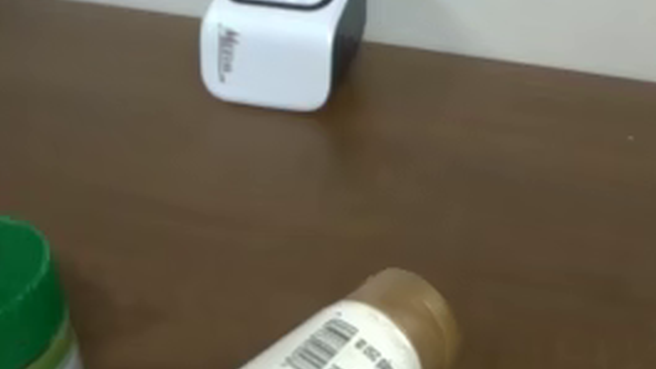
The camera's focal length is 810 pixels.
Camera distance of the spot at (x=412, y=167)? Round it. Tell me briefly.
Measured from the camera, the spot at (x=412, y=167) is 49 cm away.
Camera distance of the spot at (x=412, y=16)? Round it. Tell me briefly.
Measured from the camera, the spot at (x=412, y=16) is 63 cm away.
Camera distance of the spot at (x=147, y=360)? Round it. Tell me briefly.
Measured from the camera, the spot at (x=147, y=360) is 36 cm away.
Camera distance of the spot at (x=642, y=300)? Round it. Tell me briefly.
Measured from the camera, the spot at (x=642, y=300) is 37 cm away.
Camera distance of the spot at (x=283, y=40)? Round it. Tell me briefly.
Measured from the camera, the spot at (x=283, y=40) is 53 cm away.
